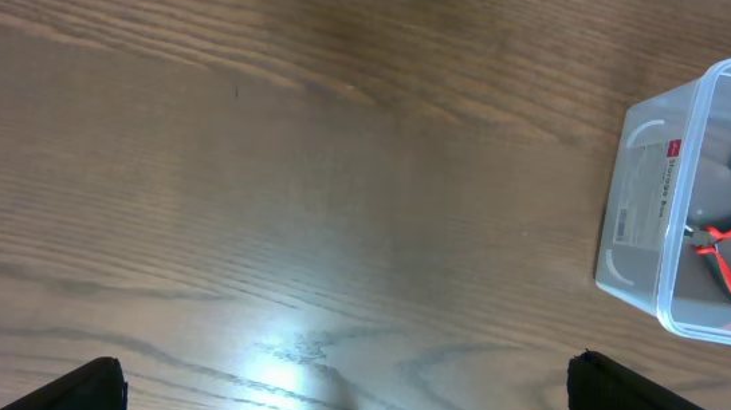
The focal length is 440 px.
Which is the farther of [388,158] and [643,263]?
[388,158]

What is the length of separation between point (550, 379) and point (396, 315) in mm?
154

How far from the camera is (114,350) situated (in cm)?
35.9

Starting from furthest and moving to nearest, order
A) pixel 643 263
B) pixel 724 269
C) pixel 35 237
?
1. pixel 724 269
2. pixel 35 237
3. pixel 643 263

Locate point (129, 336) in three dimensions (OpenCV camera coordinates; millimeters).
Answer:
(-200, 112, 359)

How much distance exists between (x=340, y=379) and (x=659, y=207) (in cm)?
28.2

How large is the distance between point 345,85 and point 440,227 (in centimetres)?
14.5

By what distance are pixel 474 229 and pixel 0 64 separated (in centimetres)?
41.0

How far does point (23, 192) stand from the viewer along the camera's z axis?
351mm

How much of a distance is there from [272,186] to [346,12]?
158 millimetres

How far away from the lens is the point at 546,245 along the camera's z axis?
0.384 meters

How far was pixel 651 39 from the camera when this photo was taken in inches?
15.32

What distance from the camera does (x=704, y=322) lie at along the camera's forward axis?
0.307 meters

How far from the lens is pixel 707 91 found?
29.0cm

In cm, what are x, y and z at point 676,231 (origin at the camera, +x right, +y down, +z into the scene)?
(20.6, 1.7, 28.8)

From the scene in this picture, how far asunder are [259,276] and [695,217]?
38.9 centimetres

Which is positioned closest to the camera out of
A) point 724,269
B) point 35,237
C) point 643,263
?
point 643,263

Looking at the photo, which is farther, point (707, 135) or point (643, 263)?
point (707, 135)

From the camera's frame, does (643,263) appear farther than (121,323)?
No

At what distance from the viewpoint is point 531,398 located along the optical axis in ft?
1.265

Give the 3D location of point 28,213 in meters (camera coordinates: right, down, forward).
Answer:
(-0.276, 0.007, 0.352)

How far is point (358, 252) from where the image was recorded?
14.66 inches

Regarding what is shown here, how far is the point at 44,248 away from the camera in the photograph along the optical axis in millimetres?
353
